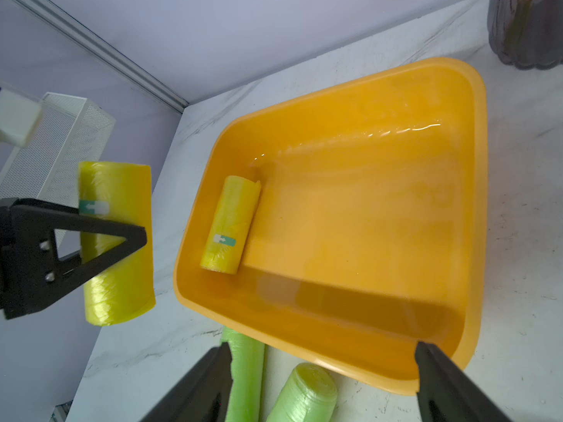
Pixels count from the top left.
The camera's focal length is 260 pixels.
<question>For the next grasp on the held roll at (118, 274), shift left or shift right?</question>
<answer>Left</answer>
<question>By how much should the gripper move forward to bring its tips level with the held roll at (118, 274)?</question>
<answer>11.5 centimeters</answer>
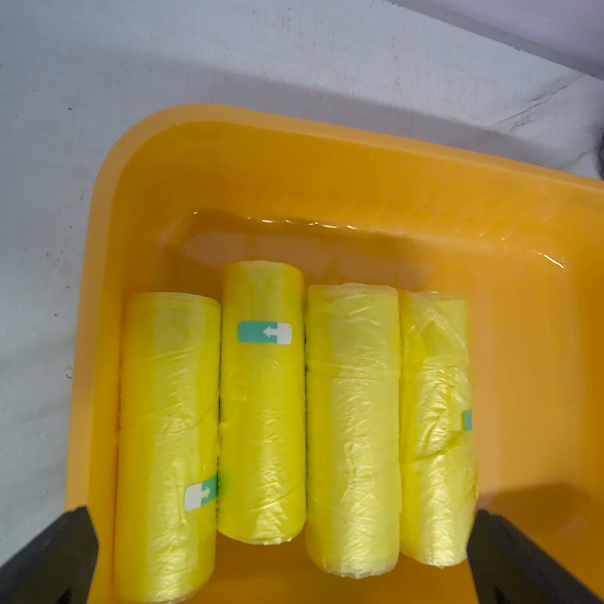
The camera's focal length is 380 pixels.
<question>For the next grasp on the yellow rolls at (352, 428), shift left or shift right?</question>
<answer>Right</answer>
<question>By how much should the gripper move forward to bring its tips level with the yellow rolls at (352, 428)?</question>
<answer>8.0 centimeters</answer>
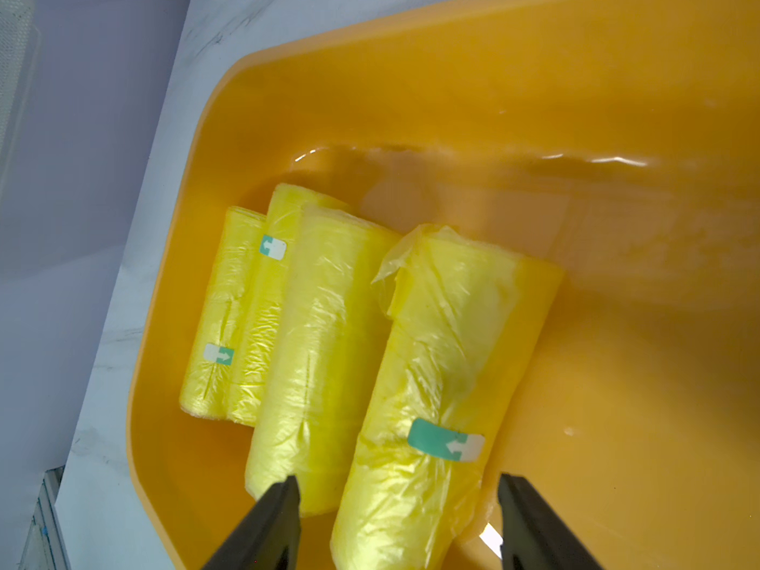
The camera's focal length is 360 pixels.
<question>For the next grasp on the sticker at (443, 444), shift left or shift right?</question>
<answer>Right</answer>
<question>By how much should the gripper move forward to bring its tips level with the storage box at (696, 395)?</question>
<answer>3.8 centimeters</answer>
